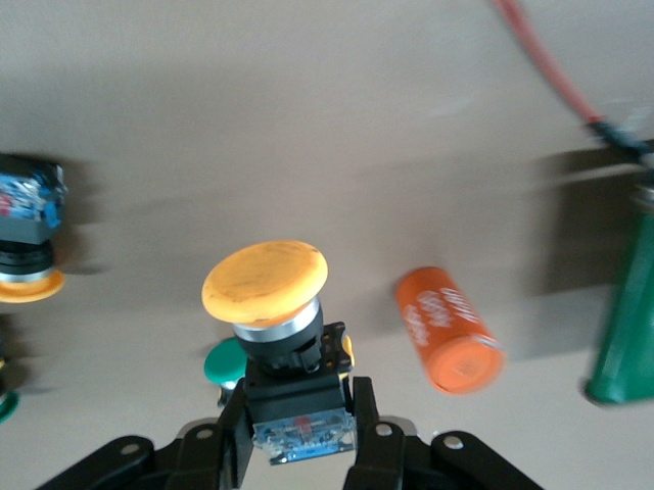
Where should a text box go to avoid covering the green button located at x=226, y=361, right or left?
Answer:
right
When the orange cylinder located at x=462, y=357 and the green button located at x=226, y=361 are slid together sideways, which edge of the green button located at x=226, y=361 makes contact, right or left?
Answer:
right
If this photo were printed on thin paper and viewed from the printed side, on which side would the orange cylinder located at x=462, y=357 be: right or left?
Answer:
right
